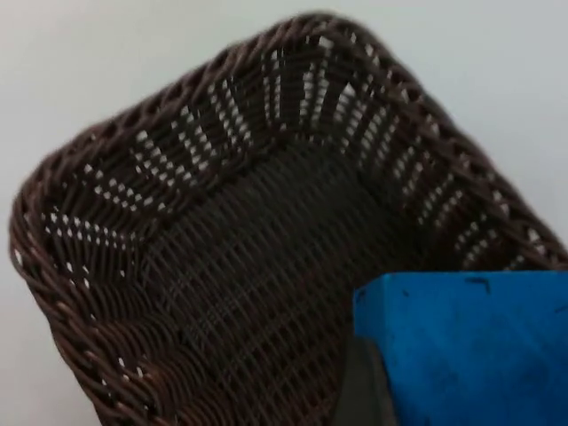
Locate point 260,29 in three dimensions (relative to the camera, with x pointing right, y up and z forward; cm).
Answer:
(-1.4, 12.3, 33.7)

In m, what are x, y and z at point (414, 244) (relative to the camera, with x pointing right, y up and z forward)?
(0.068, -0.008, 0.279)

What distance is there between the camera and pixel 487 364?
102 mm

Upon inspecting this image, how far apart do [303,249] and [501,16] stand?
0.199 m

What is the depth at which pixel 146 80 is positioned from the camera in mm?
325

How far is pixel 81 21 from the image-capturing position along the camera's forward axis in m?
0.339

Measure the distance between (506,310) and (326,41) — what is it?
0.636ft

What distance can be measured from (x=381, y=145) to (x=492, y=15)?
0.136 m

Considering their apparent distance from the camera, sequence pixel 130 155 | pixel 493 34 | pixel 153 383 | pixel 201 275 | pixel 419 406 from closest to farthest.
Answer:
pixel 419 406
pixel 153 383
pixel 130 155
pixel 201 275
pixel 493 34

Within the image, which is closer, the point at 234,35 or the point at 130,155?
the point at 130,155

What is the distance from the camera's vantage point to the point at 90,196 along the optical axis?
0.254 metres

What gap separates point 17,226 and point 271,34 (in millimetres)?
145

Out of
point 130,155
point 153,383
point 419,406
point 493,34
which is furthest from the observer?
point 493,34

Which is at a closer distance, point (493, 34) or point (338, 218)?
point (338, 218)

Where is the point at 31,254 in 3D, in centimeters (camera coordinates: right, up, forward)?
(-10.5, -1.1, 22.7)

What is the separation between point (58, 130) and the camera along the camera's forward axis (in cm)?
31.5

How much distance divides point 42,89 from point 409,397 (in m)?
0.300

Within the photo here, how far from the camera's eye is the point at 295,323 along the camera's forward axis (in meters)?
0.268

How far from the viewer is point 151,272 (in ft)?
0.910

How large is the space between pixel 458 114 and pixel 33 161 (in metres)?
0.245

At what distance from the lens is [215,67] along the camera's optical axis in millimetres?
255

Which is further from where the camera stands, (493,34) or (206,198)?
(493,34)

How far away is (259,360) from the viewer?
0.863ft
